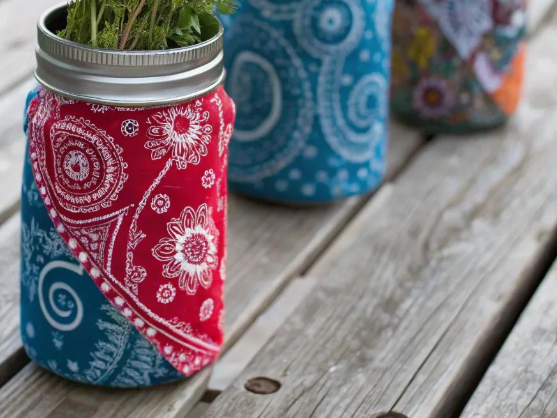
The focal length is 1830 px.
Depth to the mason jar at x=124, y=209, please. (Unit: m) No need to be exact.
0.80 m

Calculate the distance from the point at x=180, y=73 to the mason jar at x=124, y=209. (Unit: m) No need to be exact.
0.06 m

Depth check: is the point at x=398, y=276 in front of the point at x=180, y=73 from the camera's point of view? (Y/N)
N

Tell me how far it is between the point at x=520, y=241 and the point at x=398, y=276. (Unit: m) No need to be exact.
0.08 m

I'd like the distance from the camera to the point at x=520, y=241. (Unit: m) No need to be exact.
0.97 m

distance camera the point at x=504, y=200
(Unit: m) No need to be exact.
1.02 m

